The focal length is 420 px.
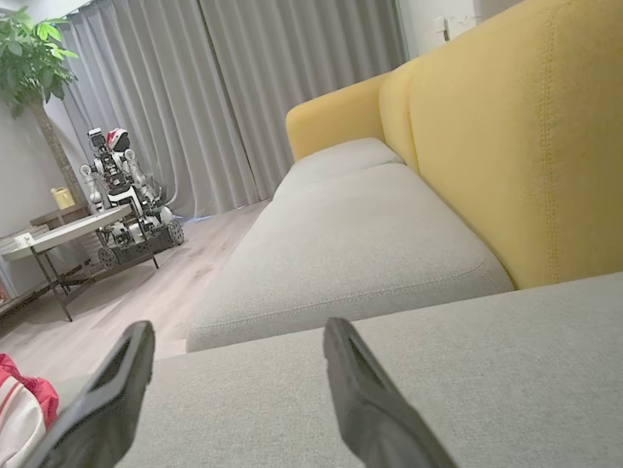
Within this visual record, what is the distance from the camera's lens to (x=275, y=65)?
12.448 ft

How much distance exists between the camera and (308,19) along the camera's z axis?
3703 mm

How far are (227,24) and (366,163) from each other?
2.587 metres

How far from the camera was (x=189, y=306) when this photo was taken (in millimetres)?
1845

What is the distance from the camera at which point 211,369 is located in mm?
492

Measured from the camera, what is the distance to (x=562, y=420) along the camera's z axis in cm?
30.2

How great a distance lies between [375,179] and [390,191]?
235mm

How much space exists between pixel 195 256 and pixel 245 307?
6.894 ft

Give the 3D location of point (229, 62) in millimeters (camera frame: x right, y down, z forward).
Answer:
(-721, -1470, 3812)

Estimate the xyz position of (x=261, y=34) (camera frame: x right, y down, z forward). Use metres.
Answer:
(-0.431, -1.648, 3.749)

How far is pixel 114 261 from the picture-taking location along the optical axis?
2.963m

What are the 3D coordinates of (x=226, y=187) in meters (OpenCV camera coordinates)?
(-0.822, -0.444, 4.081)

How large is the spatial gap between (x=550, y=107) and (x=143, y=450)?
23.88 inches

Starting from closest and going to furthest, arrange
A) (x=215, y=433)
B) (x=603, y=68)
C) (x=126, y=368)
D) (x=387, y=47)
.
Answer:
(x=126, y=368)
(x=215, y=433)
(x=603, y=68)
(x=387, y=47)

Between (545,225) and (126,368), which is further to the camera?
(545,225)

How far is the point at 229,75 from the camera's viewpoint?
383.5 centimetres

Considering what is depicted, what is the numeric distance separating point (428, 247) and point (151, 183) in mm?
3700

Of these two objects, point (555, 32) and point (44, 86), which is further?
point (44, 86)

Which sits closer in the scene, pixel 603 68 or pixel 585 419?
pixel 585 419

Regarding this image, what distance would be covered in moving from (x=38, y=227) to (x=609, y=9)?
331.4cm

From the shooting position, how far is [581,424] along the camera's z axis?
29.6 cm

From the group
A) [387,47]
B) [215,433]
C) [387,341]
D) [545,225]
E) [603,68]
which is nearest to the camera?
[215,433]

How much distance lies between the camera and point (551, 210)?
61.5 centimetres
